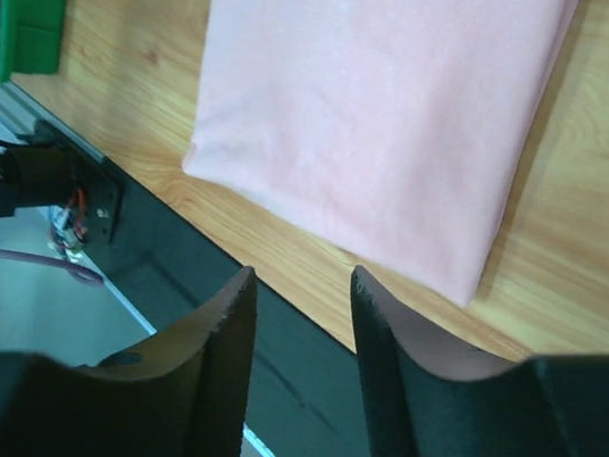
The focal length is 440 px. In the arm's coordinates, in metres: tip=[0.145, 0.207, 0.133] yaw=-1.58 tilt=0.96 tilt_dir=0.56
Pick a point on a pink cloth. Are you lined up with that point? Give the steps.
Pink cloth: at (374, 77)
Going straight down, the gripper lands at: (429, 241)
Gap right in the image ≈ -0.032 m
Gap up in the image ≈ 0.088 m
Image right, in the arm's axes = (cos(yaw), sin(yaw)) = (cos(-1.58), sin(-1.58)) = (-0.009, -1.000)
Image up, in the arm's axes = (-sin(yaw), cos(yaw)) = (1.000, -0.009)
Move = gap right × image right + gap up × image up = -0.032 × (-0.009, -1.000) + 0.088 × (1.000, -0.009) = (0.088, 0.031) m
New position = tip + move = (0.145, 0.207) + (0.088, 0.031) = (0.233, 0.238) m
Length of the move = √(0.088² + 0.031²) = 0.093 m
Lined up (within 0.02 m)? 0.093 ≥ 0.02, so no
